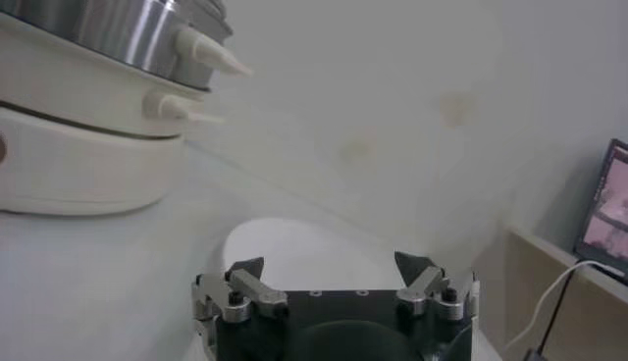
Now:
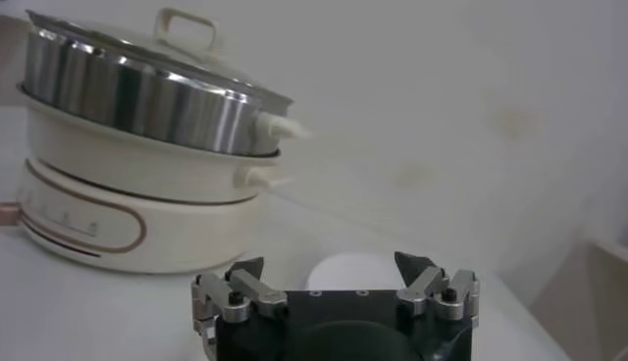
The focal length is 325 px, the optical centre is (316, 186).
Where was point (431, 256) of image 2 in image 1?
[366, 233]
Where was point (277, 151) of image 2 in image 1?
[207, 88]
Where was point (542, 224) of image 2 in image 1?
[472, 210]
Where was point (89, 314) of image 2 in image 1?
out of view
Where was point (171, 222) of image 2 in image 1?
[49, 145]
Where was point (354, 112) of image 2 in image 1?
[304, 73]
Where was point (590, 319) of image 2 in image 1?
[499, 302]
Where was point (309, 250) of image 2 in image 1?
[237, 212]
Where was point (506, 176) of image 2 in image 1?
[446, 160]
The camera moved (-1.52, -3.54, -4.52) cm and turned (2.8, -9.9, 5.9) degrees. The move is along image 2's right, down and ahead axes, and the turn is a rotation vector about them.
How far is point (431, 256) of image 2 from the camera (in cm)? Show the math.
Match in image 1: (366, 233)
Lens distortion: small
Without the rotation = (366, 233) rotated by (-2.8, 9.9, -5.9) degrees = (432, 243)
Disparity in y = 243 - 256 = -13 px
Pixels from centre = 243 - 186 = 57 px
Depth = (focal length * move down - pixels from centre * move ahead) / disparity = (325 * (-3.54) - 57 * (-4.52)) / (-13) = (-1150.5 - (-257.64)) / (-13) = -892.86 / (-13) = 68.7 cm
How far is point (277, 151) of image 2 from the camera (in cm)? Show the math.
Match in image 1: (207, 88)
Lens distortion: small
Without the rotation = (207, 88) rotated by (-2.8, 9.9, -5.9) degrees = (259, 117)
Disparity in y = 117 - 151 = -34 px
Pixels from centre = 117 - 186 = -69 px
Depth = (focal length * move down - pixels from centre * move ahead) / disparity = (325 * (-3.54) - (-69) * (-4.52)) / (-34) = (-1150.5 - 311.88) / (-34) = -1462.38 / (-34) = 43.0 cm
